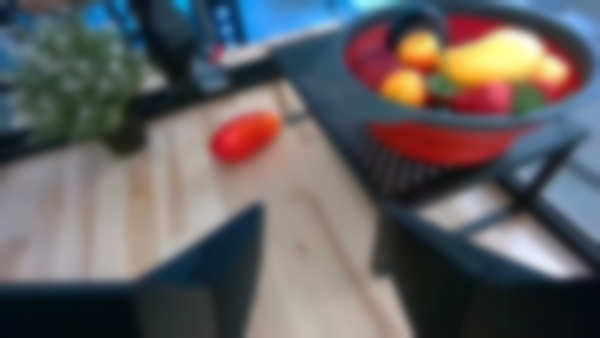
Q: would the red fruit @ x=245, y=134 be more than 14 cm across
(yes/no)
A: no
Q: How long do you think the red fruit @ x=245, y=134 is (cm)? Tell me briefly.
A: Probably 12.0 cm.
